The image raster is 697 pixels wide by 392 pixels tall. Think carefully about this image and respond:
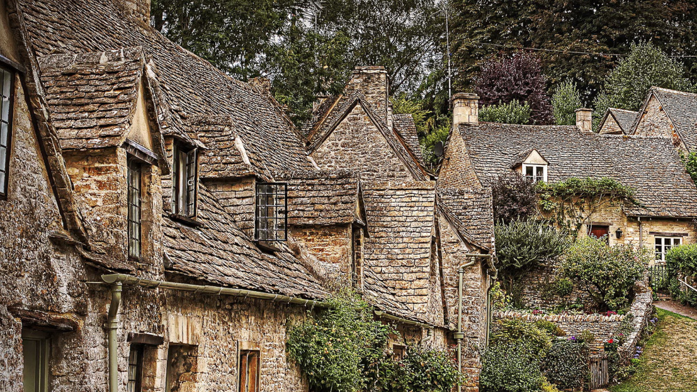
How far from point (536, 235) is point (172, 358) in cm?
2841

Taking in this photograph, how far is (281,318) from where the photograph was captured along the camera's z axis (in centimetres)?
1557

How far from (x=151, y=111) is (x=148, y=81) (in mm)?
367

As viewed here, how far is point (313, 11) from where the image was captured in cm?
4557

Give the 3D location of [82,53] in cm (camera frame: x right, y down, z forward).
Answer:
(-326, -175, 1205)

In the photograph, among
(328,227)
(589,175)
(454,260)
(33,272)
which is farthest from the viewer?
(589,175)

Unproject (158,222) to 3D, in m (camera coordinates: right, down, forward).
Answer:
(-2.34, 0.33, 11.90)

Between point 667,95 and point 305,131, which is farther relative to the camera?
point 667,95

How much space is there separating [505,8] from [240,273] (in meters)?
58.8

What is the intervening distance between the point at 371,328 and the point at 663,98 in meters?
43.6

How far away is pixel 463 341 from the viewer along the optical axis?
25.2 meters

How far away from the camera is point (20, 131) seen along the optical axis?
31.8 ft

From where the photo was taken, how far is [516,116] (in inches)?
2293

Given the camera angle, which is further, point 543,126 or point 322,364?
point 543,126

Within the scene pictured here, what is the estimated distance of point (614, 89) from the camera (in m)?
64.1

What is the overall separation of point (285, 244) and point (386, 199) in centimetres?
530

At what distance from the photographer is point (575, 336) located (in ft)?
110

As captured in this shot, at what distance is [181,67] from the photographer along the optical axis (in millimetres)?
19917

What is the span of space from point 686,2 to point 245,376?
63.5 meters

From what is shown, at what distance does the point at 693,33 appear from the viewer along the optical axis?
69.8 meters

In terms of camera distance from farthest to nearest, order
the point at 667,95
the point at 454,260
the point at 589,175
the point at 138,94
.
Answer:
the point at 667,95
the point at 589,175
the point at 454,260
the point at 138,94

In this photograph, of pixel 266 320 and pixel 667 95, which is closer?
pixel 266 320

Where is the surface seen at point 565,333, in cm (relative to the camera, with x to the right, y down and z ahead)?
(791, 502, 3382)
